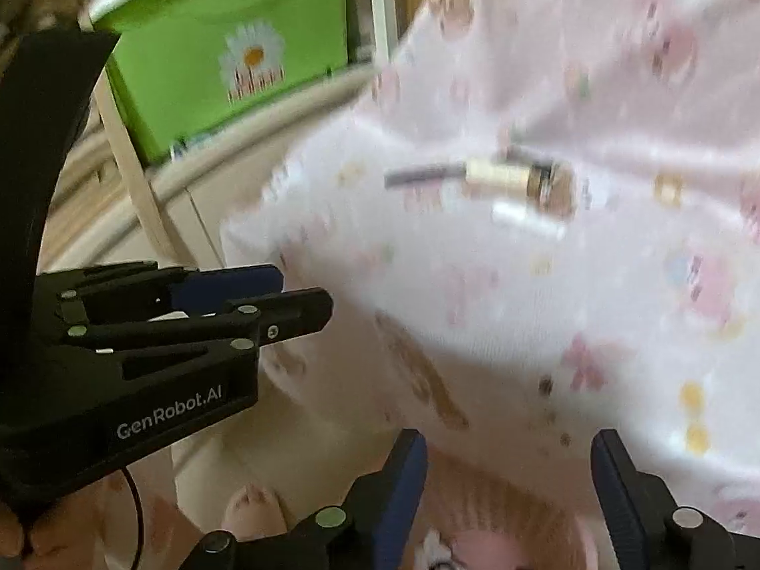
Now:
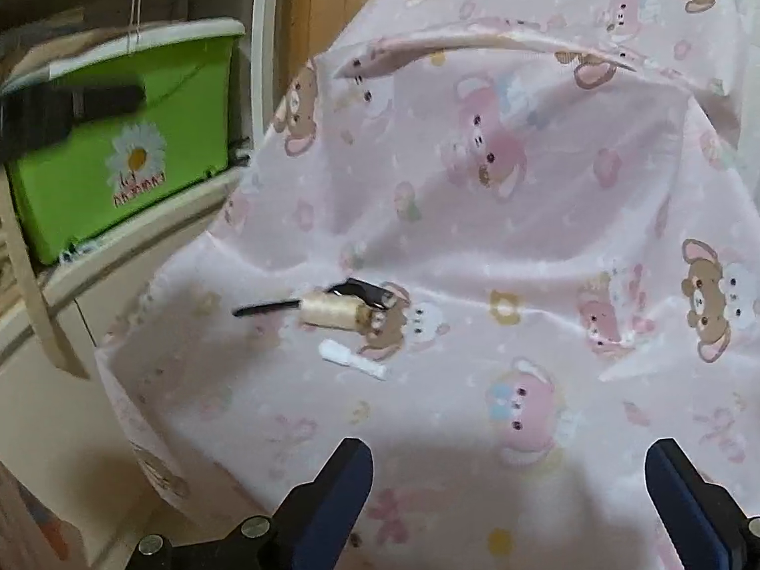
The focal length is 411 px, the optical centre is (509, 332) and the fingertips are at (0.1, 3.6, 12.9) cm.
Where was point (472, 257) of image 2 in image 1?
[639, 139]
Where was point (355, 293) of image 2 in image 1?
[522, 162]
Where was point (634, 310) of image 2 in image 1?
out of view
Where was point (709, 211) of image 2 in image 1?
out of view
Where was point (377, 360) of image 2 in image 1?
[554, 223]
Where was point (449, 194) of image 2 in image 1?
[621, 77]
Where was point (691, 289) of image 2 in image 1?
out of view
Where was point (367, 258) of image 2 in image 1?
[528, 134]
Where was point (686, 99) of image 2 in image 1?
out of view
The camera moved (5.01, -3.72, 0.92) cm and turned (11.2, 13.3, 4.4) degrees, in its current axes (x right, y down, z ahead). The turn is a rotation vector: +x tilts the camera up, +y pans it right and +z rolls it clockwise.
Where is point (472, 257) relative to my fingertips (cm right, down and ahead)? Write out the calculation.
Match in image 1: (639, 139)
Lens distortion: too large to triangulate
Estimated depth ≈ 31.0 cm
Right of the camera = (x - centre x) * depth / focal length = (472 - 509) * 31.0 / 411 = -2.8 cm
Down from the camera = (y - centre y) * depth / focal length = (257 - 332) * 31.0 / 411 = -5.7 cm
Offset = (right, down, depth) - fingertips = (-2.8, -5.7, 31.0) - (0.1, 3.6, 12.9) = (-2.9, -9.3, 18.1) cm
Between the fingers? no
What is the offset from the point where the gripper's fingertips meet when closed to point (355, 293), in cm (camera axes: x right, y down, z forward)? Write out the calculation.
Match in image 1: (522, 162)
Lens distortion: too large to triangulate
Estimated depth ≈ 31.0 cm
Right of the camera ≈ -12.3 cm
Down from the camera ≈ -3.1 cm
Offset = (right, down, depth) - fingertips = (-12.3, -3.1, 31.0) - (0.1, 3.6, 12.9) = (-12.4, -6.7, 18.1) cm
Between the fingers? no
